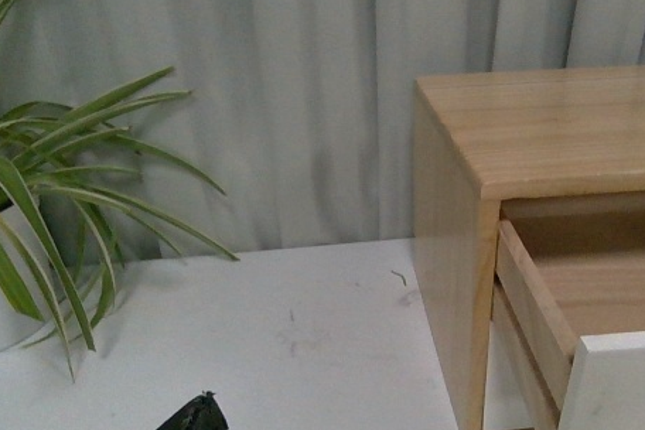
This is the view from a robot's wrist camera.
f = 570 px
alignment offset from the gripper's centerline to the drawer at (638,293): 15.6cm to the right; 12.6cm down
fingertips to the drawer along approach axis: 22.6cm
